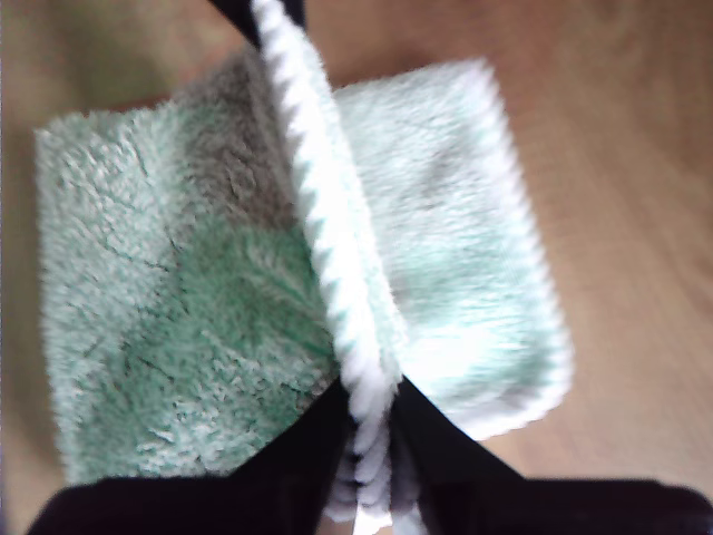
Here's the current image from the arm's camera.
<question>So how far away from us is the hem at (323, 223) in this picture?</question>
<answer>It's about 11.1 cm away.</answer>
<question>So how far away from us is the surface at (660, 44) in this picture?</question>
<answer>It's about 21.3 cm away.</answer>
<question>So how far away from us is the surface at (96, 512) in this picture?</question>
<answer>It's about 5.2 cm away.</answer>
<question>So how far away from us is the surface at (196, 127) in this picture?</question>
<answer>It's about 15.9 cm away.</answer>
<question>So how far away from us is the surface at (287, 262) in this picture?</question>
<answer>It's about 14.4 cm away.</answer>
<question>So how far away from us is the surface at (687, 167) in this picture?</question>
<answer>It's about 20.6 cm away.</answer>
